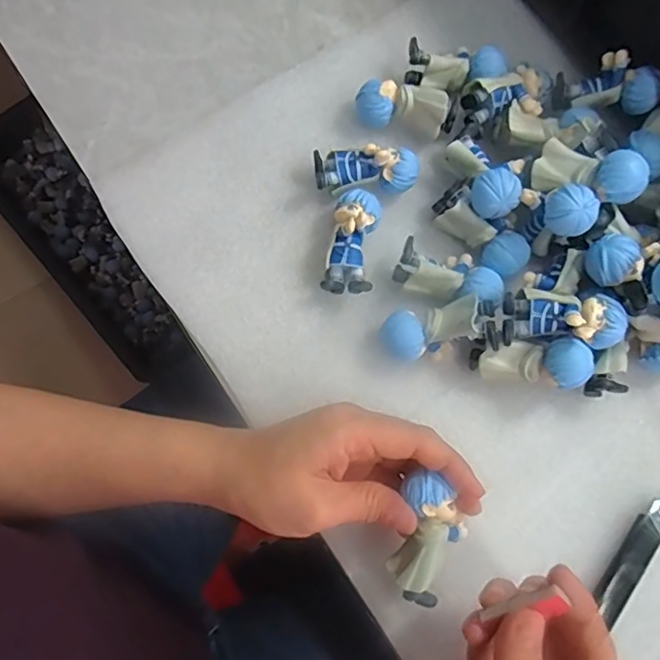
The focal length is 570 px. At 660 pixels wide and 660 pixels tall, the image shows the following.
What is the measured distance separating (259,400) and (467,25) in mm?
300

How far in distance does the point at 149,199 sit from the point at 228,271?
6.9cm

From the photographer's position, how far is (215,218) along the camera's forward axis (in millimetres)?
354

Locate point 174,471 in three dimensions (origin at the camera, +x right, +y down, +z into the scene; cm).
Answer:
(-7.5, 6.9, 27.8)

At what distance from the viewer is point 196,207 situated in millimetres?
355

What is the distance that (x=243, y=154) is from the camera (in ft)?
1.197

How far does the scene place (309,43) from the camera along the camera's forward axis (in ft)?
1.266

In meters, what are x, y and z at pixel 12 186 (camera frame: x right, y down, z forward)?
(-0.623, -0.282, 1.121)

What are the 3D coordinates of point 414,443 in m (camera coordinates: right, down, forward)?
(0.039, 0.053, 0.266)

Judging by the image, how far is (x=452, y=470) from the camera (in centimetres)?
26.9

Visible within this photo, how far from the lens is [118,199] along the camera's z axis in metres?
0.351

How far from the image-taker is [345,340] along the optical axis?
1.116ft

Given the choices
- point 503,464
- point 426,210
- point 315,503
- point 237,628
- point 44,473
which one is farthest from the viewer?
point 237,628

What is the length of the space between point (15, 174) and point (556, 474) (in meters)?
1.164

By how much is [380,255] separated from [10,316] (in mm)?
1119

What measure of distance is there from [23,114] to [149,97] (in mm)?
889

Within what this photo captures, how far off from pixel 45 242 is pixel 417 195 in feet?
3.132

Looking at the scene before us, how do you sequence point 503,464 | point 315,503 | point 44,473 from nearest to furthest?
1. point 315,503
2. point 44,473
3. point 503,464

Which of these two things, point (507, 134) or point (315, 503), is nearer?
point (315, 503)

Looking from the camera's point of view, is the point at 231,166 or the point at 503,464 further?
the point at 231,166

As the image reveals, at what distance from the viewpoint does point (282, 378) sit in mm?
332

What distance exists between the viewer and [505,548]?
12.28 inches

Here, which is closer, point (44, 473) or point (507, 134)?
point (44, 473)
